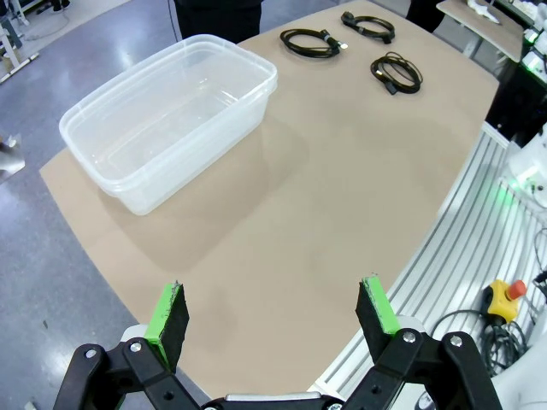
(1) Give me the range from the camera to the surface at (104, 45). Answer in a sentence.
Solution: The distance from the camera to the surface at (104, 45) is 214cm.
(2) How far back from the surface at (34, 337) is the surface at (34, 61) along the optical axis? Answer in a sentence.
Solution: The range offset of the surface at (34, 61) beyond the surface at (34, 337) is 99cm.
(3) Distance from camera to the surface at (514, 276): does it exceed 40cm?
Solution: Yes.
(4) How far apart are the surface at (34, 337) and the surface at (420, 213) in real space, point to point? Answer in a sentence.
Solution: A straight line from the surface at (34, 337) to the surface at (420, 213) would be 161cm long.
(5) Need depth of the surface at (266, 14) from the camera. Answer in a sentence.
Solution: In camera coordinates, the surface at (266, 14) has a depth of 239cm.
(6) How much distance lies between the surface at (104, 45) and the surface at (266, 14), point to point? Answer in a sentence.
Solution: Going straight from the surface at (104, 45) to the surface at (266, 14) covers 146cm.
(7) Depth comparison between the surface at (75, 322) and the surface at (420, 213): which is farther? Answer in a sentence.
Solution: Between the surface at (75, 322) and the surface at (420, 213), the greater distance from the camera belongs to the surface at (75, 322).
